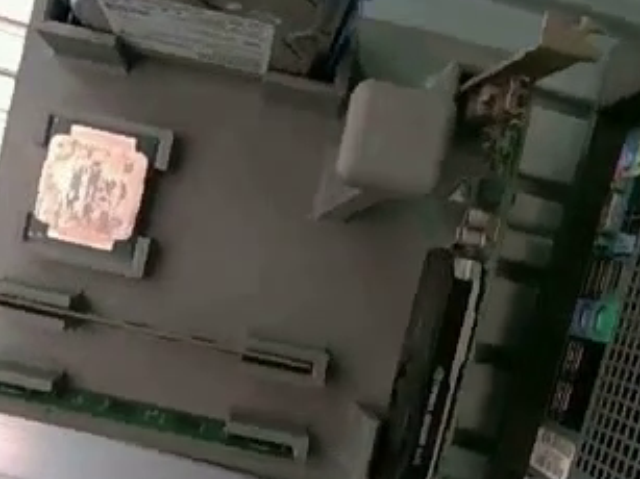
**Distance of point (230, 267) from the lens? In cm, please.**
35.9 centimeters

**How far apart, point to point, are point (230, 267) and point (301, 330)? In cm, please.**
4.2 centimeters

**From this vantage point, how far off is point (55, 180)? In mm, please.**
340 millimeters

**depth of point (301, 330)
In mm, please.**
361 millimeters

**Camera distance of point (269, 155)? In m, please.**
0.362 meters

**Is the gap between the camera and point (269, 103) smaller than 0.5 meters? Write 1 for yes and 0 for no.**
1

